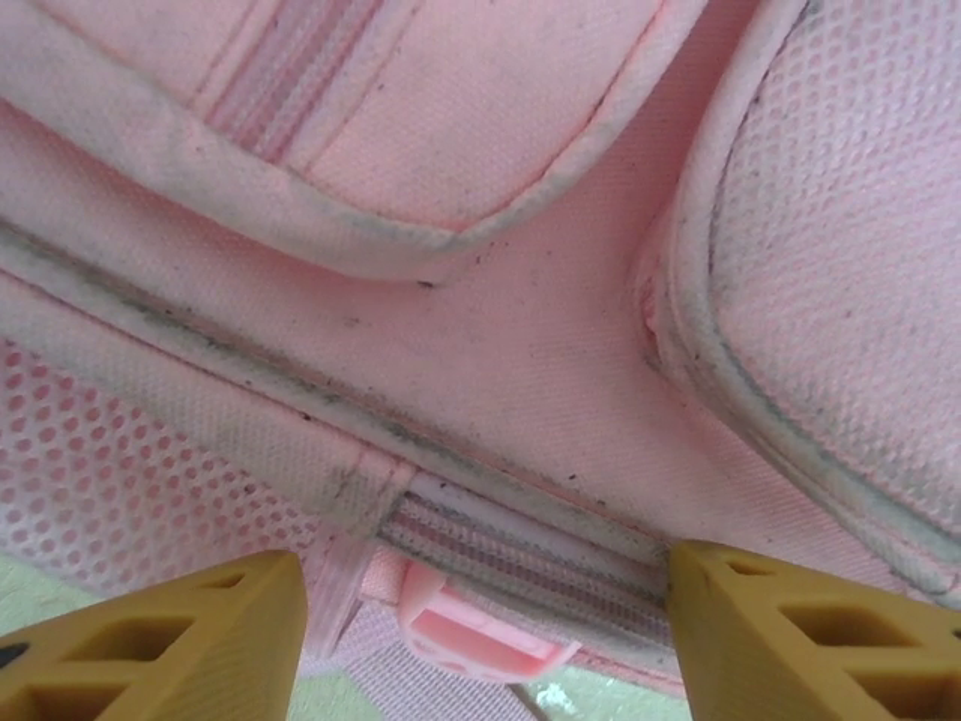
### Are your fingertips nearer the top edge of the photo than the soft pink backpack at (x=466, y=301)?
No.

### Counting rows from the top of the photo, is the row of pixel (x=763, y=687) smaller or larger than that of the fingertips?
Larger.

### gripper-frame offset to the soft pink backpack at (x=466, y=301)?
Left 0.1 inches, up 1.5 inches and forward 0.8 inches.

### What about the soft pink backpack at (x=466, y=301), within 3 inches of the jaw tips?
Yes.

